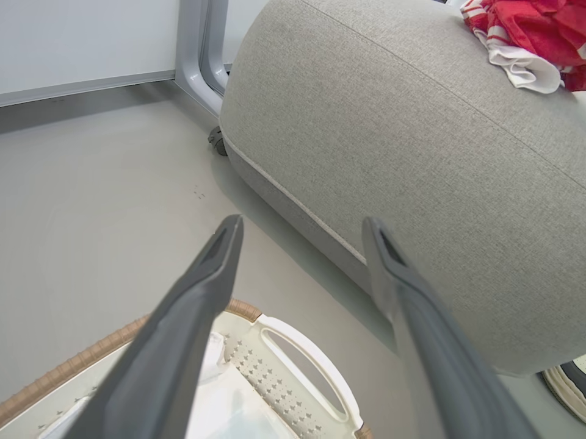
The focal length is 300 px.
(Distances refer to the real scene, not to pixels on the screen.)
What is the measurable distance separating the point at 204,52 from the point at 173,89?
0.125 metres

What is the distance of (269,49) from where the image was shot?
13.70 inches

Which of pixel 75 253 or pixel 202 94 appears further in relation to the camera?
pixel 202 94

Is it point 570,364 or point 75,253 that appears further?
point 570,364

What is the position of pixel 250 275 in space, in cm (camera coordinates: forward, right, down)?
(44.9, -6.2, 8.3)

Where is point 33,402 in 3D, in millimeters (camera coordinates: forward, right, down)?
(180, -162, 115)

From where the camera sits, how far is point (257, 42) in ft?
1.176

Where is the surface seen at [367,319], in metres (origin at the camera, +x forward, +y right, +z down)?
(0.474, 0.117, 0.157)

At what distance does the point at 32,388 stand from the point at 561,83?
1.798 ft

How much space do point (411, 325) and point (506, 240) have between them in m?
0.273

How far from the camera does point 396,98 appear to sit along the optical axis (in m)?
0.293

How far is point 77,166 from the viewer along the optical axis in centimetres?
45.6

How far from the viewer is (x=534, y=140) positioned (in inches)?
10.43

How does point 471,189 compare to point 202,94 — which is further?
point 202,94

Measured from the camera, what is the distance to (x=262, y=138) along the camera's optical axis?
15.70 inches

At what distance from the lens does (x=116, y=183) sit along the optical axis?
0.462 m

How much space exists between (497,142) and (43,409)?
1.345ft

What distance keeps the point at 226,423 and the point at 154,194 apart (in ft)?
1.125

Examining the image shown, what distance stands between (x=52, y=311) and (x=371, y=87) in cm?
42.6

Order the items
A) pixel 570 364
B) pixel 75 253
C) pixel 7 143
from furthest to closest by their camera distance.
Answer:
pixel 570 364, pixel 7 143, pixel 75 253

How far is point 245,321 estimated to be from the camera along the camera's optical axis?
25.8cm

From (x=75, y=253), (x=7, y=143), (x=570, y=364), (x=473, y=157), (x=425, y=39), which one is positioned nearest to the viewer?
(x=473, y=157)

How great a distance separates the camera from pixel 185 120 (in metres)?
0.618
